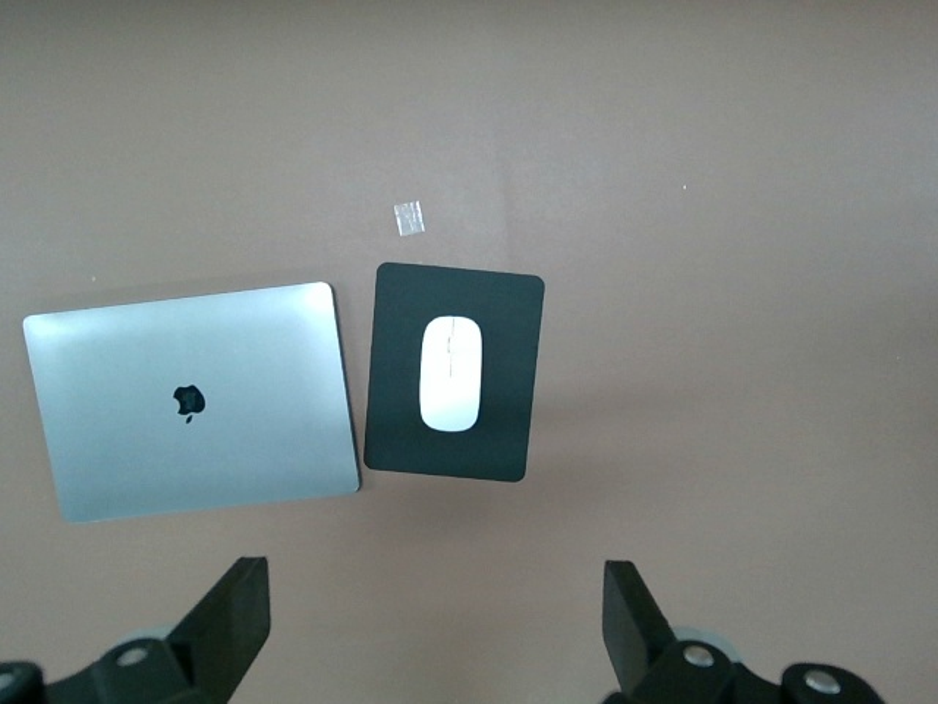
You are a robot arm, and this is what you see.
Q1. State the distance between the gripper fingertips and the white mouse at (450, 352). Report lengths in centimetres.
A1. 39.8 centimetres

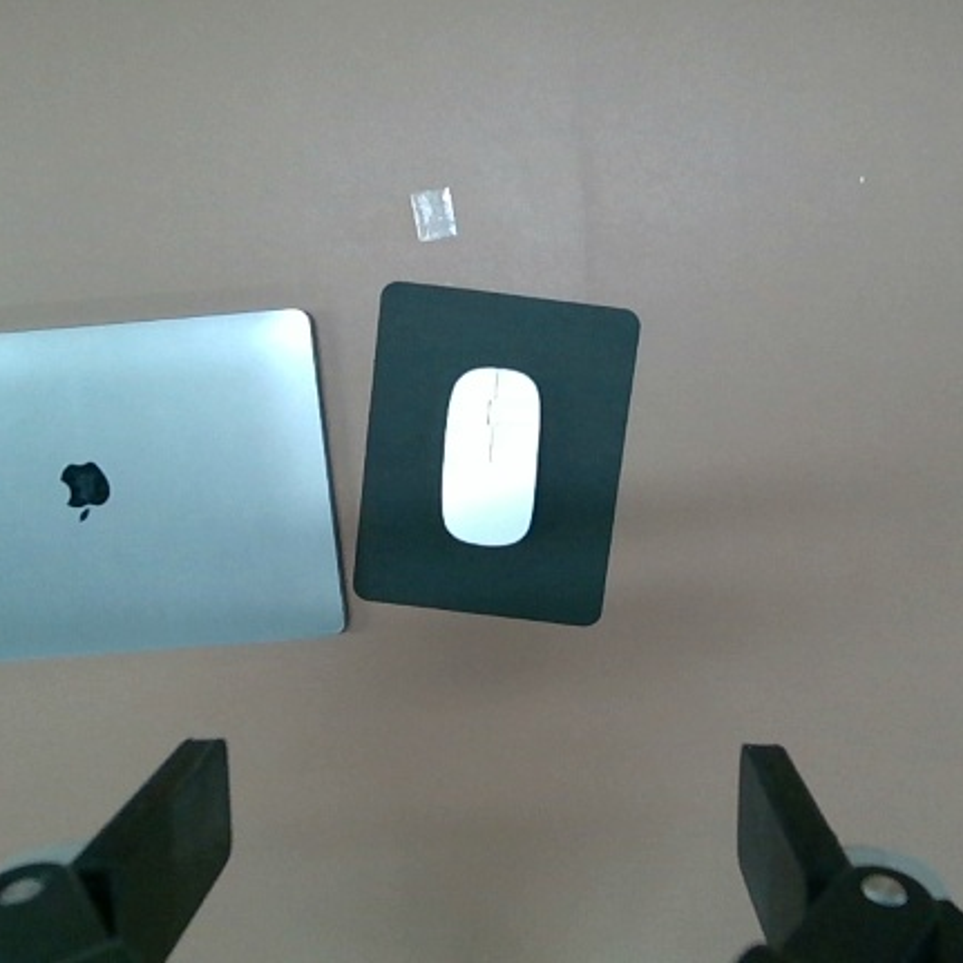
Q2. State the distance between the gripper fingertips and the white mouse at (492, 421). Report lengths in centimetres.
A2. 39.1 centimetres

